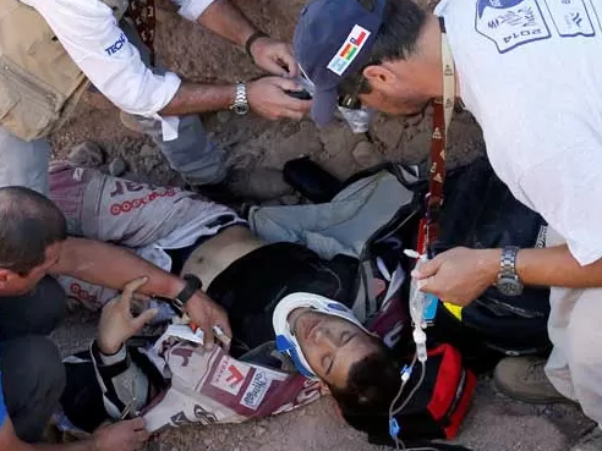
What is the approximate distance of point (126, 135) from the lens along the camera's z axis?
4.70 m

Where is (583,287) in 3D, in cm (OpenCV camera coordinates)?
(67, 15, 262)

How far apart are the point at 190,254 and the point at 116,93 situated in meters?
0.79

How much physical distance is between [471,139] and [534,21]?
1.73 m

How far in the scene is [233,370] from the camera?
371 cm

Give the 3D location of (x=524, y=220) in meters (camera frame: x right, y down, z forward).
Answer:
(0.76, -0.02, 3.77)

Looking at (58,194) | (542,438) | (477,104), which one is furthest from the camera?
(58,194)

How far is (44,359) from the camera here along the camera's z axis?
339 cm

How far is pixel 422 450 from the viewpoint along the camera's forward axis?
3.41m

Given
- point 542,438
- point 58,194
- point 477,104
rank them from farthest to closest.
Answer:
point 58,194, point 542,438, point 477,104

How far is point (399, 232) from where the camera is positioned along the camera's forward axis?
4031 millimetres

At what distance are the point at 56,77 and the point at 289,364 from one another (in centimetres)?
123

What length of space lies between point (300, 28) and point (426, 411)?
139 cm

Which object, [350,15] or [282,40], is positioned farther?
[282,40]

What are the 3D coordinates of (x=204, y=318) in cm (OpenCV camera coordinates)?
(-33, 32, 376)

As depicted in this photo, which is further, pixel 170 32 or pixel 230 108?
pixel 170 32

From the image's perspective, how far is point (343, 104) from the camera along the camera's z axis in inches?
114

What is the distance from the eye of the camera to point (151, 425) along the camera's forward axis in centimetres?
372

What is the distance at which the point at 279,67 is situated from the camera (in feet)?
12.4

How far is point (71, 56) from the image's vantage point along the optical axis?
3.48 meters

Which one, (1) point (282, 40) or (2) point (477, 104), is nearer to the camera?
(2) point (477, 104)

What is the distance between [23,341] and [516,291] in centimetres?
154

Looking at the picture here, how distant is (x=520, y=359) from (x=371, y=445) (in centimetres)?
57
